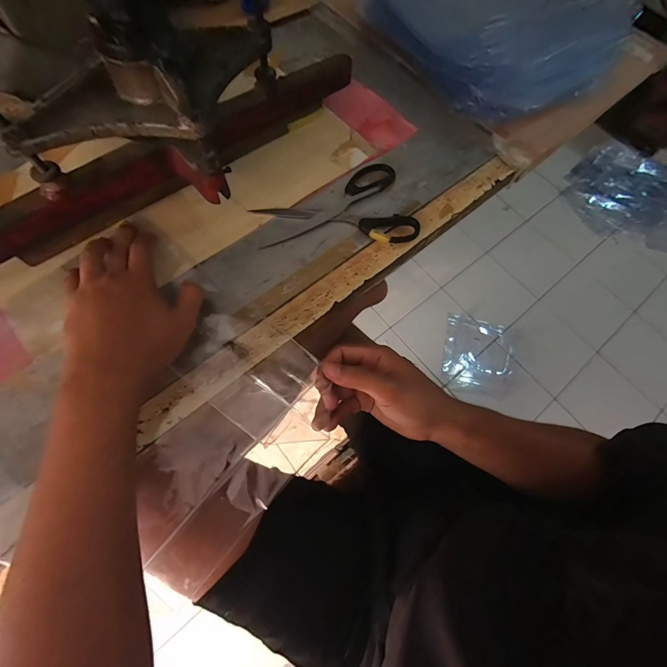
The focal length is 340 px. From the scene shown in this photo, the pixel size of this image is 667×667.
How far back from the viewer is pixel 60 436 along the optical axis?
0.744 ft

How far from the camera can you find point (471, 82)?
1.440ft

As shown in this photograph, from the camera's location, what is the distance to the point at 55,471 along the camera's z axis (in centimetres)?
21.9

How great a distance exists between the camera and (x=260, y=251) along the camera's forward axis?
1.240ft

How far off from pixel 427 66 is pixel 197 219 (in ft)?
1.302

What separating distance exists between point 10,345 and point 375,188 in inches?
16.41

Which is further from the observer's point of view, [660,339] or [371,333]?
[660,339]

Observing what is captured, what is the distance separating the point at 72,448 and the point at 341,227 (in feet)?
1.054

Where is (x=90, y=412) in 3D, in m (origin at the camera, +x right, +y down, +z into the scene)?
(-0.172, 0.056, 0.241)

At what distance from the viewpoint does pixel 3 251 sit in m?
0.312

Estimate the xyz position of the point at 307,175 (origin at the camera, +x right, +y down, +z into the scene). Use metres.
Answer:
(-0.033, -0.199, 0.423)

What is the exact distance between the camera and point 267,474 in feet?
1.578

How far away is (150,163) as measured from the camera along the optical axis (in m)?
0.344

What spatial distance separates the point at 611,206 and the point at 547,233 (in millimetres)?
405

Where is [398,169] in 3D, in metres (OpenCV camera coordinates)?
(0.085, -0.214, 0.438)

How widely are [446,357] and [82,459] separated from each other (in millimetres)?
1279

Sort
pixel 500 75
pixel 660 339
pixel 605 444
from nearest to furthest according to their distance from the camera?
pixel 605 444 < pixel 500 75 < pixel 660 339

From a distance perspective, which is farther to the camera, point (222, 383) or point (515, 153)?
point (515, 153)

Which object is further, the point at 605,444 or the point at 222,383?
the point at 605,444

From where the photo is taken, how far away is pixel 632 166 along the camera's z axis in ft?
5.803

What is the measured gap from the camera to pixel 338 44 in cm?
53.1

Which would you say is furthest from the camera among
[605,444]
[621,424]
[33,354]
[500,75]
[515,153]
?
[621,424]

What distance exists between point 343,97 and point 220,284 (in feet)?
1.096
